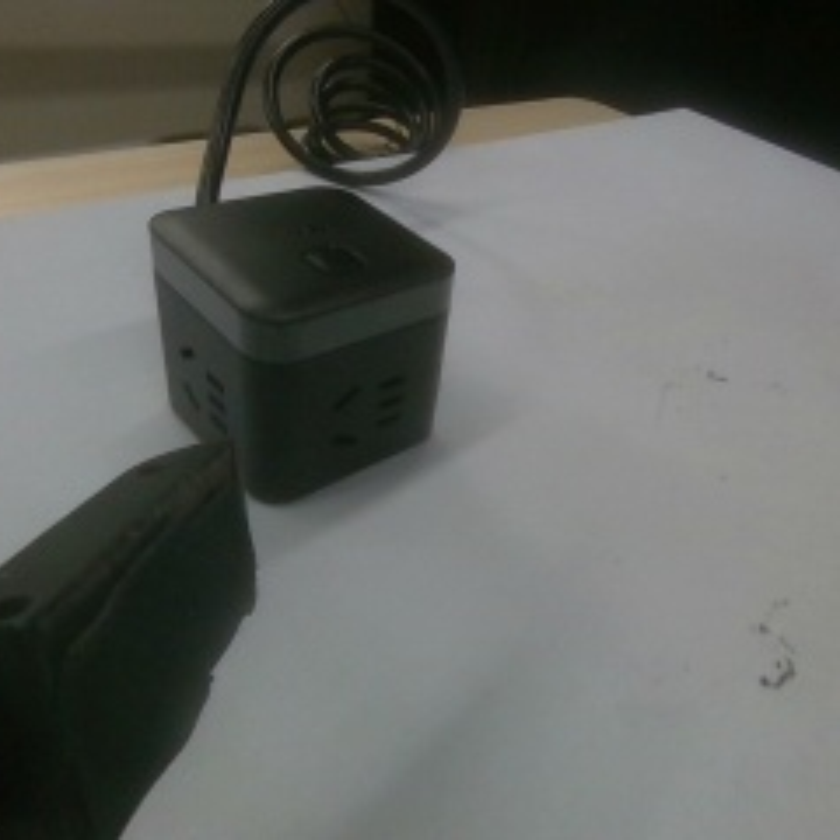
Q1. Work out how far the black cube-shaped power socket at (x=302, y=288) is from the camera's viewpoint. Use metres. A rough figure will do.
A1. 0.17m

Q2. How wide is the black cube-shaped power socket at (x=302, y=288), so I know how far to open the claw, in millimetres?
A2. 75mm

